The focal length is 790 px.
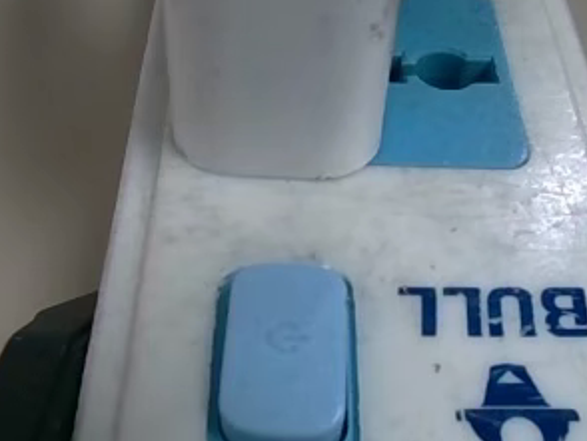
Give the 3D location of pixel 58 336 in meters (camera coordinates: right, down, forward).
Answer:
(-0.023, 0.012, 0.078)

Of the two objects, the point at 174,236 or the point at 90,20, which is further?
the point at 90,20

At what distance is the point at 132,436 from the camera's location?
66 mm

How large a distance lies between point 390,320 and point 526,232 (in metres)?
0.019

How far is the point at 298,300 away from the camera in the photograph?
0.073m

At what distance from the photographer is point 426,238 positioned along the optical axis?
0.269ft

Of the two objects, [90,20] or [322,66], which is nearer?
[322,66]

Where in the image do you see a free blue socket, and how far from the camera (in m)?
(456,88), 0.104 m

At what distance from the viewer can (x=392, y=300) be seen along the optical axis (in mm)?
77

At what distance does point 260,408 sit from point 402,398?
0.044 feet

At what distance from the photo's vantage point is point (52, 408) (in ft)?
0.227

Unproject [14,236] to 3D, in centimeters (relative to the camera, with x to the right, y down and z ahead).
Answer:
(-4.1, 0.2, 11.4)

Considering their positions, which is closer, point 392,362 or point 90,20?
point 392,362

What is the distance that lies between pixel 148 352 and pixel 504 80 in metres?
0.056

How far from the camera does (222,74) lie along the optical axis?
0.079 meters

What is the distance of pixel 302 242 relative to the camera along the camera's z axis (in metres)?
0.081

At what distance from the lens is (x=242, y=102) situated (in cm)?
8.1

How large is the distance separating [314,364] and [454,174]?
3.0cm
